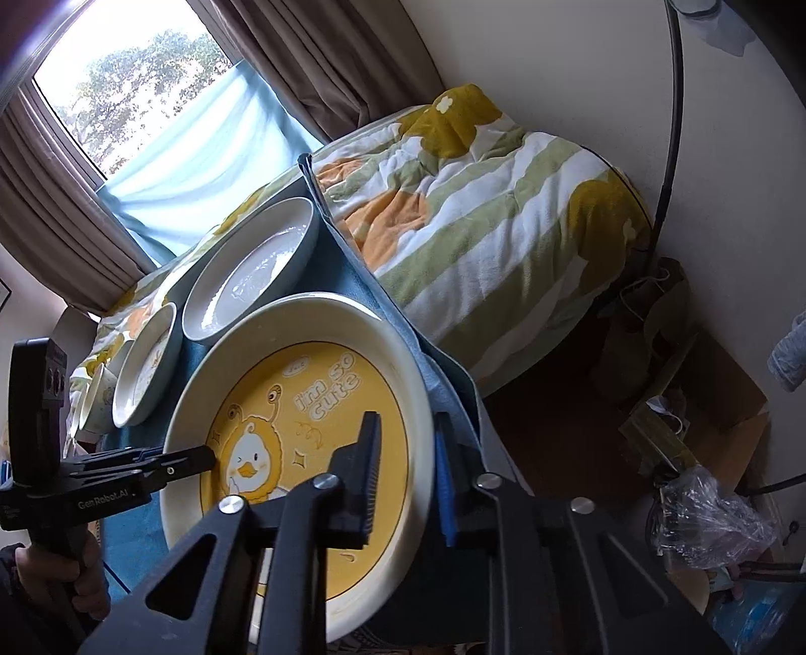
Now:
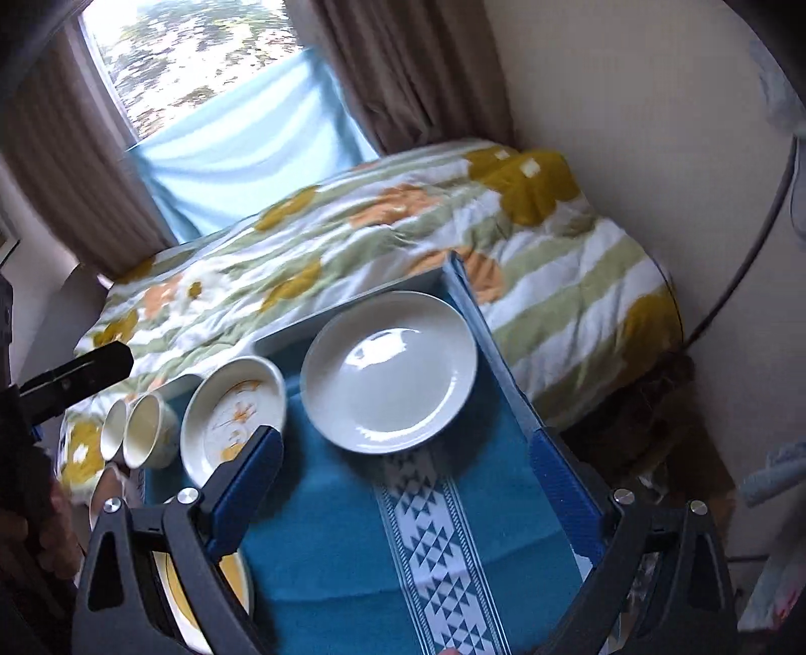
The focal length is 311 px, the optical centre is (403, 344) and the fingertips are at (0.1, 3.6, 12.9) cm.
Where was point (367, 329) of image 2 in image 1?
[247, 249]
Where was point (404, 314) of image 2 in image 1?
[276, 225]
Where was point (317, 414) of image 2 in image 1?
[190, 325]
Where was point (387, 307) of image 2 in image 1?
[261, 224]
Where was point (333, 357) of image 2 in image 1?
[217, 283]
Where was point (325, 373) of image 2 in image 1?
[209, 297]
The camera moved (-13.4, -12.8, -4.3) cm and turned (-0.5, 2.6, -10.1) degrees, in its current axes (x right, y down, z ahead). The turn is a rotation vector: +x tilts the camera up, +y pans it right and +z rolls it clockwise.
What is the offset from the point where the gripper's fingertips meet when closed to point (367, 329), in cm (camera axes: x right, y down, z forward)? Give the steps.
Match in image 1: (247, 249)
Lens distortion: too large to triangulate
Depth by eye: about 35.1 cm
Right of the camera = (x - centre x) * depth / focal length = (367 - 403) * 35.1 / 311 = -4.1 cm
Down from the camera = (y - centre y) * depth / focal length = (329 - 344) * 35.1 / 311 = -1.7 cm
From the fingertips = (right, down, depth) - fingertips = (-4.1, -1.7, 35.1) - (0.1, 3.6, 12.9) = (-4.2, -5.3, 22.2) cm
Between the fingers? no
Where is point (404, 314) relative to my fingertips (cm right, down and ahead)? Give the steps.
Match in image 1: (276, 225)
Lens distortion: too large to triangulate
Depth by eye: about 34.2 cm
Right of the camera = (x - centre x) * depth / focal length = (404 - 403) * 34.2 / 311 = 0.1 cm
Down from the camera = (y - centre y) * depth / focal length = (314 - 344) * 34.2 / 311 = -3.3 cm
From the fingertips = (right, down, depth) - fingertips = (0.1, -3.3, 34.2) - (0.1, 3.6, 12.9) = (0.0, -6.9, 21.3) cm
Between the fingers? no
